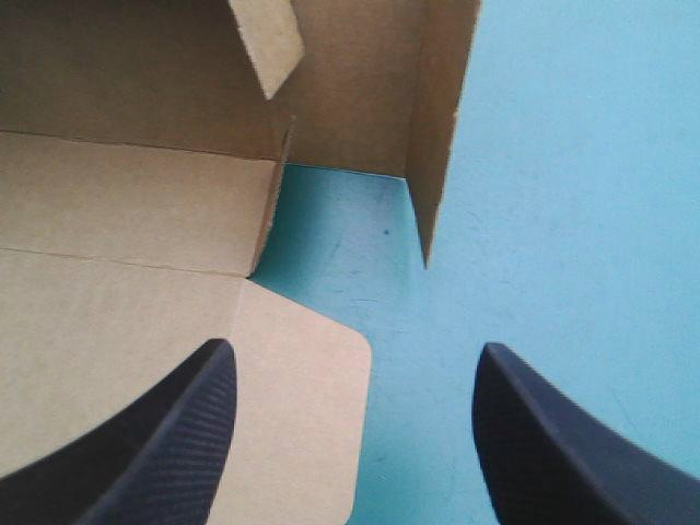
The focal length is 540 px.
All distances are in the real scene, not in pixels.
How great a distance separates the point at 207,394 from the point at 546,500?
0.06 metres

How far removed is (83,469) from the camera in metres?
0.07

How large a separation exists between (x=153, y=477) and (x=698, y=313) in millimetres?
371

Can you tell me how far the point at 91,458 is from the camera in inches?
2.89

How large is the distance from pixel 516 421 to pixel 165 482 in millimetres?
59

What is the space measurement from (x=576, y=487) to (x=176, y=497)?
60 millimetres

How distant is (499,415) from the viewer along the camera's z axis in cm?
10.4

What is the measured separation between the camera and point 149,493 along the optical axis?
0.243 ft

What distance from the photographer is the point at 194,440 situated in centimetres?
9.4

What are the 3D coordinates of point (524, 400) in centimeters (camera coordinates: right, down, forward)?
(3.0, 2.8, 9.3)

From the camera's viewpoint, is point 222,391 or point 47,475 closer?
point 47,475

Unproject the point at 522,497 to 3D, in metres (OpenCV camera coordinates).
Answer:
(0.030, 0.045, 0.093)

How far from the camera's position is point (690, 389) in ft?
1.09

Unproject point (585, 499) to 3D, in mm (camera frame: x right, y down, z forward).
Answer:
(30, 33, 70)

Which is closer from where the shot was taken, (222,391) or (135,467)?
(135,467)

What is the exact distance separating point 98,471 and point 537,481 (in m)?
0.07

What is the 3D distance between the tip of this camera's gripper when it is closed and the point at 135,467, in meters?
0.06

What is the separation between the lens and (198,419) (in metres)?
0.10

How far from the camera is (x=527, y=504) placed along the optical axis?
9.1 cm

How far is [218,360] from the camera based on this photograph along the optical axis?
10.7 centimetres

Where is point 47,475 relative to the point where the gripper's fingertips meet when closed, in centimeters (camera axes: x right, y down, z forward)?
(-4.0, -0.2, -5.3)

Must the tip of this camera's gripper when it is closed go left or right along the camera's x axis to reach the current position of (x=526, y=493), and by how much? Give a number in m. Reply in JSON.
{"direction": "right", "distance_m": 0.028}
